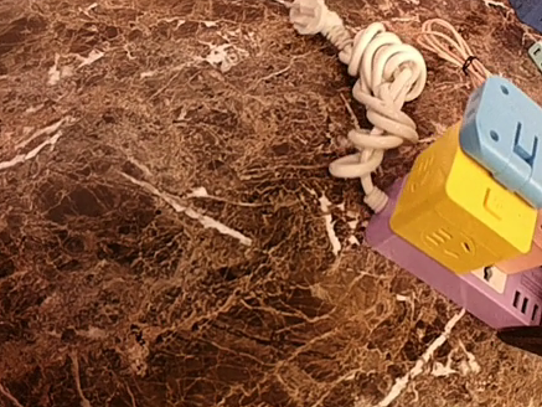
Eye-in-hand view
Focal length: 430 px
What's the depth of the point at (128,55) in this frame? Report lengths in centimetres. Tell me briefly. The depth of the point at (128,55) is 27.1 cm.
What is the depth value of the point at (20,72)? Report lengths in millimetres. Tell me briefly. Measured from the camera, the point at (20,72) is 240 mm away.
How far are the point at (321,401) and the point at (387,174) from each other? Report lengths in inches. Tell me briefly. Measured point to point, the point at (321,401) and the point at (387,174) are 6.4 in apart.
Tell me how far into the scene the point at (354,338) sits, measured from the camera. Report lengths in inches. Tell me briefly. From where the picture was taken, the point at (354,338) is about 9.3 in away.
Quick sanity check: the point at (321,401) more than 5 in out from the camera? Yes.
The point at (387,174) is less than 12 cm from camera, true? No.
